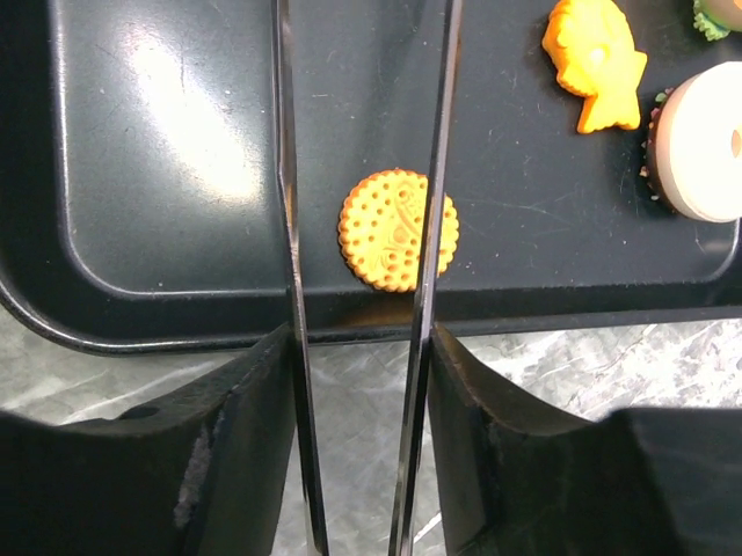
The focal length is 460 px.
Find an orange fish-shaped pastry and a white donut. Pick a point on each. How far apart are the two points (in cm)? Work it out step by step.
Orange fish-shaped pastry: at (588, 41), depth: about 18.8 cm
White donut: at (699, 126), depth: about 19.4 cm
Offset across the image: about 6.1 cm
Depth offset = 19.4 - 18.8 = 0.6 cm
Straight-line distance = sqrt(offset across the image^2 + depth offset^2) = sqrt(6.1^2 + 0.6^2) = 6.1 cm
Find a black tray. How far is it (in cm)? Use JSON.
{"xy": [140, 232], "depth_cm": 15.8}
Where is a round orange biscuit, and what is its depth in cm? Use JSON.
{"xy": [383, 214], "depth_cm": 17.2}
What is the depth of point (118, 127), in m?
0.15
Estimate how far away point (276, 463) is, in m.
0.11
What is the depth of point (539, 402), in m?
0.08
